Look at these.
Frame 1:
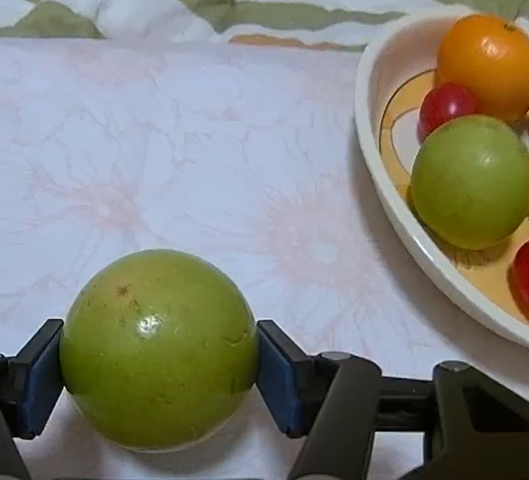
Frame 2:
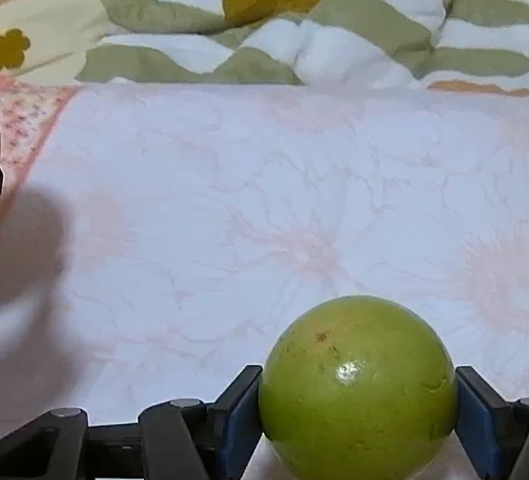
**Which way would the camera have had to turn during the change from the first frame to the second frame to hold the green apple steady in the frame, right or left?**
right

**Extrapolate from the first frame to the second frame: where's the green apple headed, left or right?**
right

